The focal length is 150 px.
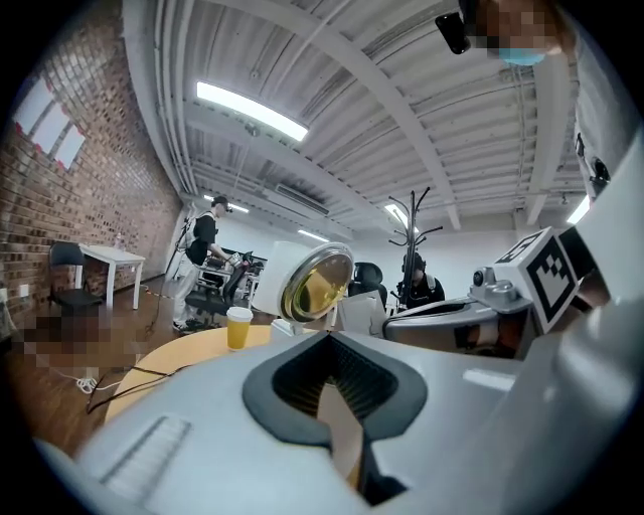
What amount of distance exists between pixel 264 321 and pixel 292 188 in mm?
2961

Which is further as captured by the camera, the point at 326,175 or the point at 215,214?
the point at 326,175

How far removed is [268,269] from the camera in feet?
1.133

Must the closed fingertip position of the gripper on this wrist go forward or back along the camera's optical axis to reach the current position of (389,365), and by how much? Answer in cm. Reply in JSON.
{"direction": "back", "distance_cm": 5.6}

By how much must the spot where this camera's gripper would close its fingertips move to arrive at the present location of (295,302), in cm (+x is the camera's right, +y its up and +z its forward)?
(-4.2, 0.0, 5.9)

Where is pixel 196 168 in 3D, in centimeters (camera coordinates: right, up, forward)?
(-269.8, 185.9, 238.0)

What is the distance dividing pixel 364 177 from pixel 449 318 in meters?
2.968

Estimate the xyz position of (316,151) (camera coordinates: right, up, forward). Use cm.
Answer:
(-13.0, 169.5, 216.7)

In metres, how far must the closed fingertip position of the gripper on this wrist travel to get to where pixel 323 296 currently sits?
0.095

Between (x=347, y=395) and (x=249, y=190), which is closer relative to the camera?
(x=347, y=395)

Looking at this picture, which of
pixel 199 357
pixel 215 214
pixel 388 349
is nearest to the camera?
pixel 388 349

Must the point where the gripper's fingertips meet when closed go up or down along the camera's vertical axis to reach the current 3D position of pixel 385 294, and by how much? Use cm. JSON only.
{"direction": "down", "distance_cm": 20.8}

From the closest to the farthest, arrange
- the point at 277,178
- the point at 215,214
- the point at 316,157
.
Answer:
the point at 215,214, the point at 316,157, the point at 277,178

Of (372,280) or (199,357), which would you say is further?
(372,280)

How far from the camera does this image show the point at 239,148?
2204 mm

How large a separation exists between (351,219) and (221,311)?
3.888m

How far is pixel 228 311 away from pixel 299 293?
0.432 metres

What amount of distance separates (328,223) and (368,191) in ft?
6.312

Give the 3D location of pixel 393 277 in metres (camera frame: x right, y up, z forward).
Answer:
(1.834, -0.553, 3.798)

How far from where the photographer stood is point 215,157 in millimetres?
2407

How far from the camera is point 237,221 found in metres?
4.320

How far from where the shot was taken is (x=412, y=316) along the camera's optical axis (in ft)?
0.466

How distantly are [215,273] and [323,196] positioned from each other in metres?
2.951

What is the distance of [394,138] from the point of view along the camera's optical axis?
5.299 feet

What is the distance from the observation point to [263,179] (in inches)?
122.18

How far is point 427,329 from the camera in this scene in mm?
106

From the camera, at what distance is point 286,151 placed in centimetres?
207.7
